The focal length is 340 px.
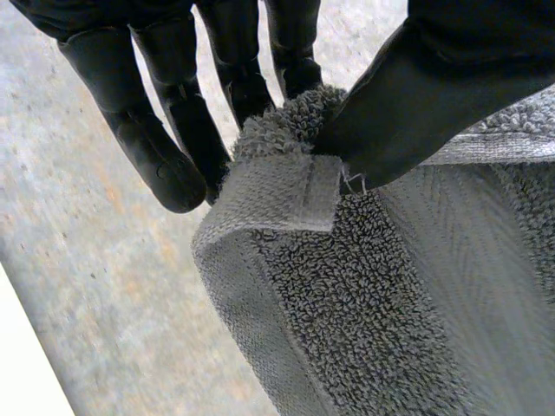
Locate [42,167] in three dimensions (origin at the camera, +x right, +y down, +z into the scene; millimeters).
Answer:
(-452, -83, 648)

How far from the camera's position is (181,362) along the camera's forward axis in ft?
2.047

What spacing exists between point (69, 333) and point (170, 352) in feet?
0.592

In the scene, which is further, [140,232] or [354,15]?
[354,15]

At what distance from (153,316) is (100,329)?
0.094 meters

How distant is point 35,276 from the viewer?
0.612 metres

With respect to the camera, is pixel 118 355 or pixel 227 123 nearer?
pixel 118 355

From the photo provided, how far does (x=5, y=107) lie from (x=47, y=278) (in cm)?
34.7

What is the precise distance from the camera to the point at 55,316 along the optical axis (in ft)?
1.984

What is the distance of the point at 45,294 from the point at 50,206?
0.530 ft

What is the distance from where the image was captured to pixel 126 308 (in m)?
0.625

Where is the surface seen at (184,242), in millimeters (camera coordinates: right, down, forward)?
(-182, 61, 660)

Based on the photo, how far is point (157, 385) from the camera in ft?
2.006

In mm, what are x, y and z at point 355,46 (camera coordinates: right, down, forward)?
(181, -388, 797)

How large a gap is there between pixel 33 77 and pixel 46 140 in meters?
0.139

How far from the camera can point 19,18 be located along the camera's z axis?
700 mm

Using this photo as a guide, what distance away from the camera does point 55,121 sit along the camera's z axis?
0.667m

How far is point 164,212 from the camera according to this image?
66.4 cm

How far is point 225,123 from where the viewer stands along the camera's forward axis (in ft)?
2.362

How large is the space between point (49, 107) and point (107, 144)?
0.136 m
